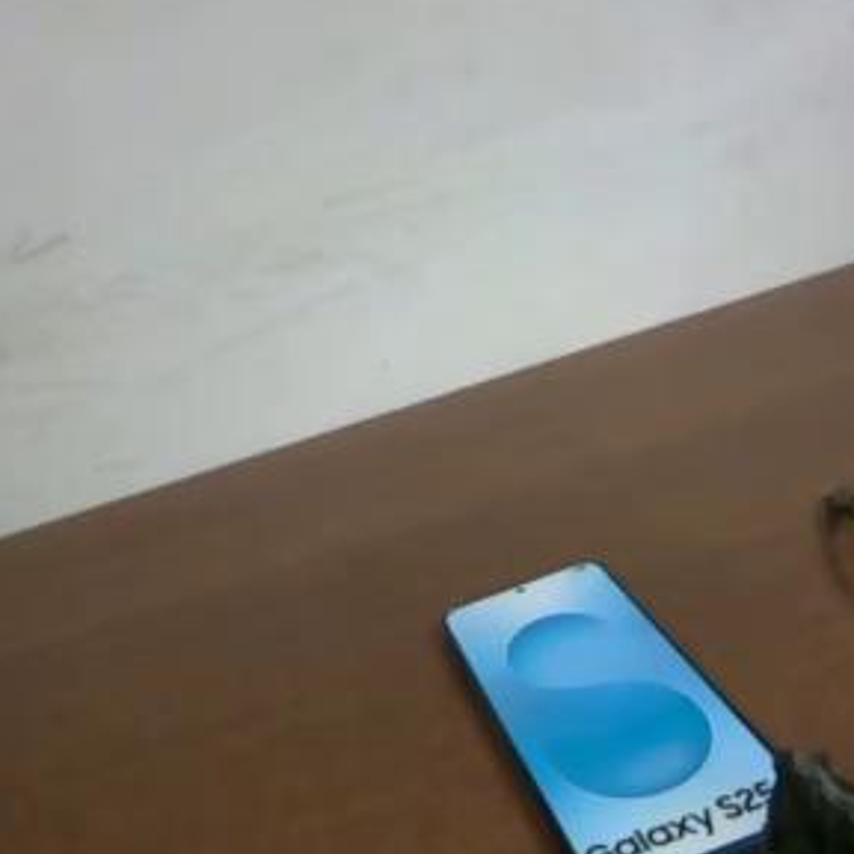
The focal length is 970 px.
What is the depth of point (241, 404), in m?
0.634
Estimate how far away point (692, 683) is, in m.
0.349
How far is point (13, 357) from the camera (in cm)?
59.5
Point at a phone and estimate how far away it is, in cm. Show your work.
Location: (636, 745)
Edges: (528, 773), (705, 676)
Size in the image = sqrt((705 - 528)^2 + (773 - 676)^2) = 202 px
Actual size ≈ 7.5 cm
Distance from the camera = focal length * actual size / size in the image = 970 * 7.5 / 202 = 36.0 cm
